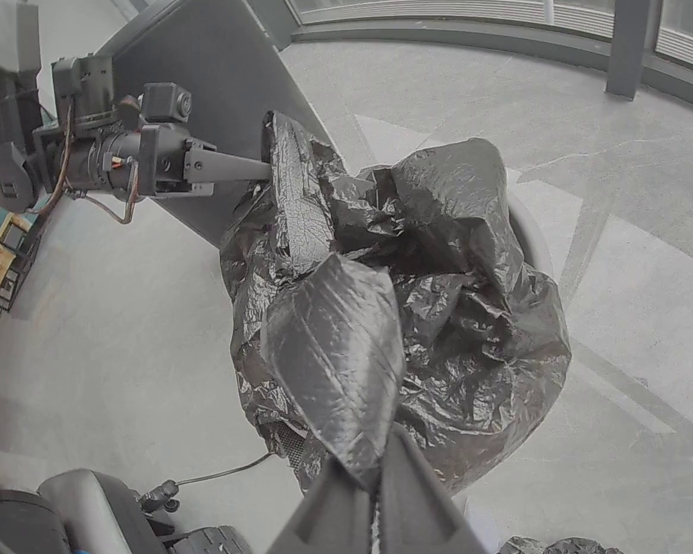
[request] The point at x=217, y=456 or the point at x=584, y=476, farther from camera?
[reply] The point at x=217, y=456.
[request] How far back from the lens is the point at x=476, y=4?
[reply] 0.606 metres.
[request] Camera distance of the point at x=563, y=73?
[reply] 0.506 metres.
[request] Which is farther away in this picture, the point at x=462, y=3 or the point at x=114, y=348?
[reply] The point at x=114, y=348.
